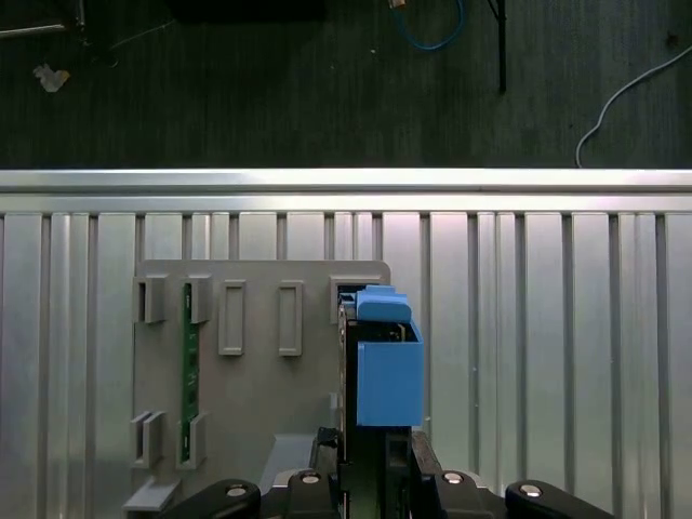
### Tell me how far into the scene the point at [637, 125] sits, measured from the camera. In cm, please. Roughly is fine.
Approximately 118 cm.

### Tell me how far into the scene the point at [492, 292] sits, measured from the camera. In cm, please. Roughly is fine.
Approximately 35 cm.

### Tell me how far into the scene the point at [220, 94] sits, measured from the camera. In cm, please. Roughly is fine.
Approximately 118 cm.

